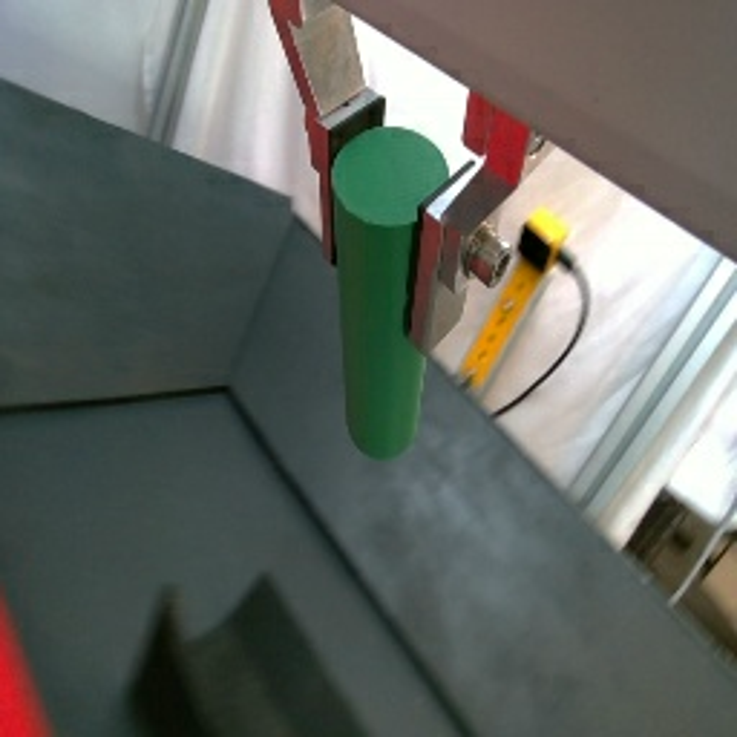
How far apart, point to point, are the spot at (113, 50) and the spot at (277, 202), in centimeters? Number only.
53.0

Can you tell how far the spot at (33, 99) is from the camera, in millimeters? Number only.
388

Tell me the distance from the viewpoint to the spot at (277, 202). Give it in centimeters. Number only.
63.6

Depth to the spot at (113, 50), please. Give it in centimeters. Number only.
87.7

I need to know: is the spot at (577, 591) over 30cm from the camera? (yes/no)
Yes

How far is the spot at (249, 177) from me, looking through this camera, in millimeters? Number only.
848

